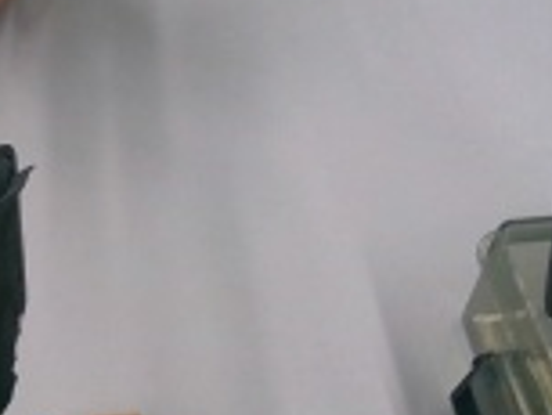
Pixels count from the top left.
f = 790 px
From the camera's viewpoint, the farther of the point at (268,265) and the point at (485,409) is the point at (268,265).
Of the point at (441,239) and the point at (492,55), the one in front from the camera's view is the point at (441,239).
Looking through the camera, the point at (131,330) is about 21.2 centimetres away.
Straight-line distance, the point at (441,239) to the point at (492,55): 8.7 centimetres.
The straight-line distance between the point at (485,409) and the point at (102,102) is 15.4 centimetres.
